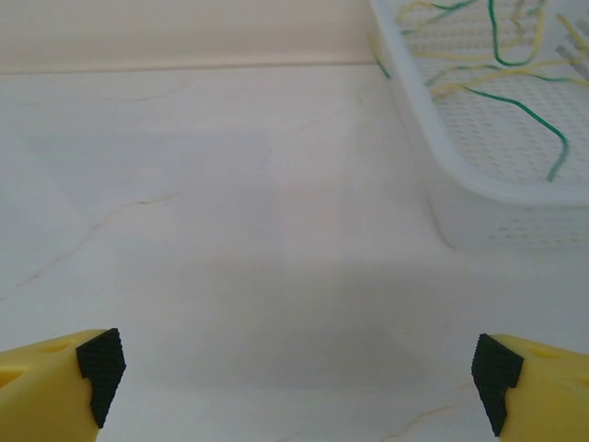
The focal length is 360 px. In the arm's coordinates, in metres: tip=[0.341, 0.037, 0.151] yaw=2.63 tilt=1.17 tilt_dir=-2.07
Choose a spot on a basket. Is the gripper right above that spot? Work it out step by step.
Basket: at (483, 156)
Spot straight below the gripper: (305, 441)
Offset right in the image ≈ 0.165 m
Offset up in the image ≈ 0.221 m
Image right, in the arm's axes = (cos(yaw), sin(yaw)) = (cos(2.63), sin(2.63)) = (-0.872, 0.490)
Image up, in the arm's axes = (-sin(yaw), cos(yaw)) = (-0.490, -0.872)
Move = offset right · image right + offset up · image up = 0.165 · (-0.872, 0.490) + 0.221 · (-0.490, -0.872) = (-0.252, -0.112) m
Target = tip + move = (0.341, 0.037) + (-0.252, -0.112) = (0.089, -0.075) m
Length of the move = √((-0.252)² + (-0.112)²) = 0.276 m
Lined up (within 0.02 m)? 0.276 ≥ 0.02, so no
